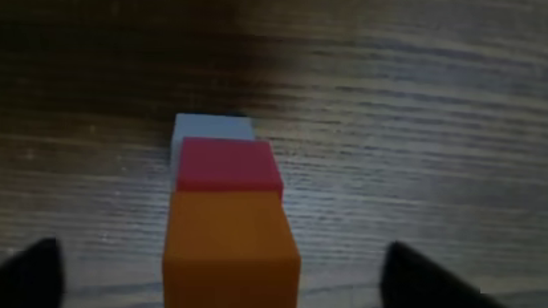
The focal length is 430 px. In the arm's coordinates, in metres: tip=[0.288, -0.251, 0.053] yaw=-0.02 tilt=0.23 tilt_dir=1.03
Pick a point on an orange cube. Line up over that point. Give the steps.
Orange cube: at (230, 248)
Going straight down, the gripper lands at: (217, 267)
Error right in the picture ≈ 0.002 m
Error up in the picture ≈ 0.012 m
Picture right, in the arm's axes = (cos(yaw), sin(yaw)) = (cos(-0.02), sin(-0.02)) = (1.000, -0.020)
Picture up, in the arm's axes = (-sin(yaw), cos(yaw)) = (0.020, 1.000)
Move = error right * picture right + error up * picture up = 0.002 * (1.000, -0.020) + 0.012 * (0.020, 1.000) = (0.002, 0.012) m
Target = tip + move = (0.288, -0.251) + (0.002, 0.012) = (0.290, -0.239) m
Length of the move = sqrt(0.002^2 + 0.012^2) = 0.012 m
Lined up before moving (within 0.02 m)? 0.012 < 0.02, so yes
